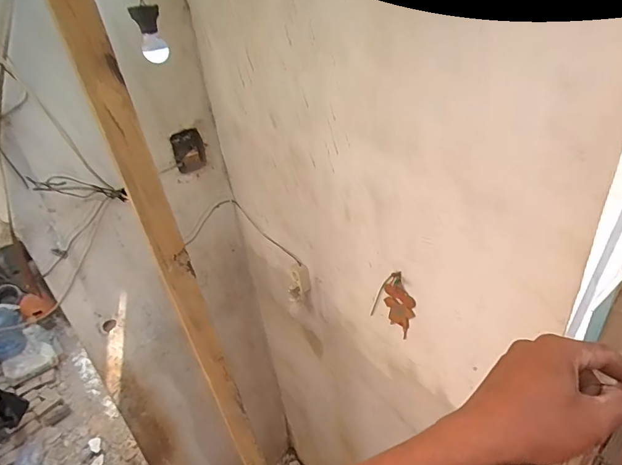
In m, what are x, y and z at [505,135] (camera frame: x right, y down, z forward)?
(0.329, -0.164, 0.712)

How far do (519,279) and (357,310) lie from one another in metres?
0.62

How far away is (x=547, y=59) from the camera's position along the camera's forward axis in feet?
2.01

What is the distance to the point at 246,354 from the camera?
2111 millimetres

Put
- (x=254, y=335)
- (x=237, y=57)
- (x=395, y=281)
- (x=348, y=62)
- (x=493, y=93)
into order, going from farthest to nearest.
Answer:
(x=254, y=335) → (x=237, y=57) → (x=395, y=281) → (x=348, y=62) → (x=493, y=93)

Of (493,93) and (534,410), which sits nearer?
(534,410)

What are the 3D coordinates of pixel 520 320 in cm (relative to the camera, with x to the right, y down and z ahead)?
(42.9, 18.2, 85.0)

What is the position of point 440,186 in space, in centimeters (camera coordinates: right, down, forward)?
(27.0, -9.6, 87.8)

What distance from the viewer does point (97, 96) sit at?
2.258 ft

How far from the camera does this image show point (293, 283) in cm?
154.7

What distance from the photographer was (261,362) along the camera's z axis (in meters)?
2.21

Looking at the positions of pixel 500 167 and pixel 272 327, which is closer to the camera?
pixel 500 167

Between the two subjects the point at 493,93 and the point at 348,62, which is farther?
the point at 348,62

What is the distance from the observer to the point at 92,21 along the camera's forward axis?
0.66 m

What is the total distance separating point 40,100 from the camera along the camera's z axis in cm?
124.7

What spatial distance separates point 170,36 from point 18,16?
422 millimetres

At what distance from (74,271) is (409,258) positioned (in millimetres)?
1162

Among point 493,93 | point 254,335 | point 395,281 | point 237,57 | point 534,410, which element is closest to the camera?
point 534,410

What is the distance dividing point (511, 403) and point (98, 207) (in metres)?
1.46

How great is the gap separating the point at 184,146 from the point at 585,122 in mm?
1476

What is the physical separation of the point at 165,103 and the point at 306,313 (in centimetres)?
91.9

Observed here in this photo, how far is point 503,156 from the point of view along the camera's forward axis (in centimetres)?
73.5

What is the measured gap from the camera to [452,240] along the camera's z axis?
0.92 m
